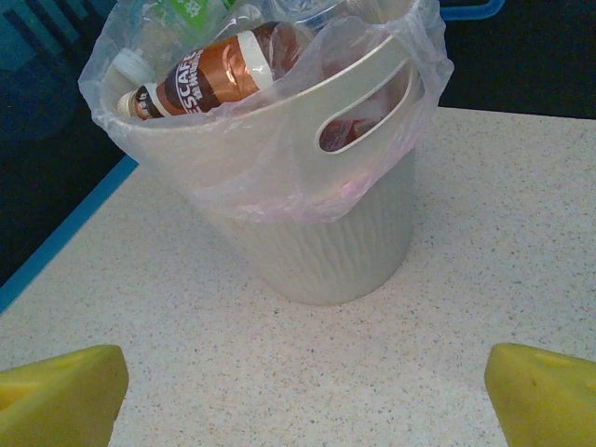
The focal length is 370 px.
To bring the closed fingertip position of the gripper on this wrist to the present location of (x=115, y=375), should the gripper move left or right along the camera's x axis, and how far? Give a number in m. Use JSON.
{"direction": "left", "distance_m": 0.046}

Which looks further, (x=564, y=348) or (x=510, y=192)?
(x=510, y=192)

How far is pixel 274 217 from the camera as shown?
0.265 metres

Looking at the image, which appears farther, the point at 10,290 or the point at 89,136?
the point at 89,136

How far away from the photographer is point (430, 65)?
23.5cm

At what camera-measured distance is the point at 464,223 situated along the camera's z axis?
464 mm

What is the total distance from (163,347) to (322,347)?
21.7 cm

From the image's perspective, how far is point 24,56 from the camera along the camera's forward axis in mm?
614

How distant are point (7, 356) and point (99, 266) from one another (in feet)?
0.588

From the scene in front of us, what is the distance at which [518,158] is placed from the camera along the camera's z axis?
498mm

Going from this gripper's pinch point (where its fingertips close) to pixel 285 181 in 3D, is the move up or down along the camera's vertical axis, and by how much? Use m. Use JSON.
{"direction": "up", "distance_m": 0.065}

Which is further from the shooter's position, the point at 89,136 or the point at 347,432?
the point at 89,136

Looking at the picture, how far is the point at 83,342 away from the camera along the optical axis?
526 mm

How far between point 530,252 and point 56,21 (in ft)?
2.726

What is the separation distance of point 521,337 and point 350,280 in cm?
18.2

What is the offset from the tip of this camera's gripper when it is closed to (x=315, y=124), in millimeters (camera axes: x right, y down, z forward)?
(8, -96, 126)

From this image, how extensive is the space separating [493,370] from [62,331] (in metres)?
0.625

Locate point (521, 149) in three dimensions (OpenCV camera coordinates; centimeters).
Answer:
(31.0, -10.9, 50.6)

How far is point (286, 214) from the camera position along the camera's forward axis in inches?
10.24

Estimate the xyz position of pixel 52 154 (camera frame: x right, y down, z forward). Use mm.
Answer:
(-471, -139, 689)

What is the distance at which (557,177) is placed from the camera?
0.465 meters

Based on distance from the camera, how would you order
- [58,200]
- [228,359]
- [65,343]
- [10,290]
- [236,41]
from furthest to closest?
[58,200], [10,290], [65,343], [228,359], [236,41]

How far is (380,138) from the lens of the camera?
0.829 feet

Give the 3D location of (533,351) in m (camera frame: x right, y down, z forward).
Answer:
(0.054, 0.028, 0.083)

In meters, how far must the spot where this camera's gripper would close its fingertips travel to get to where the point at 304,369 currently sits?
0.345

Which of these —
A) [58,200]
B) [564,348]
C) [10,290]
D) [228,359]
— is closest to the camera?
[564,348]
